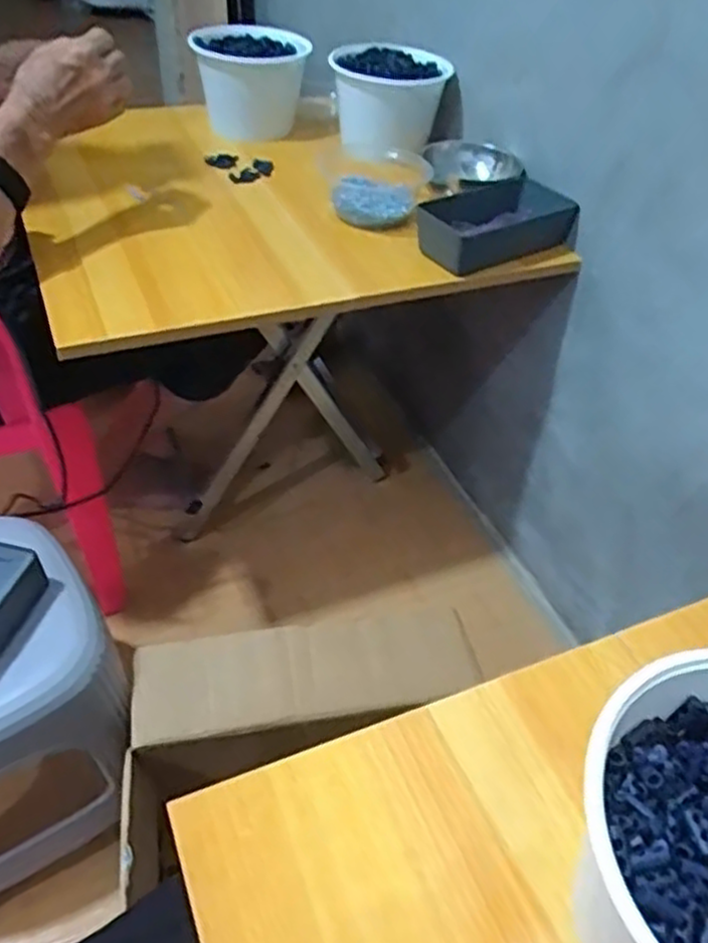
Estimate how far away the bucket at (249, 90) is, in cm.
107.9
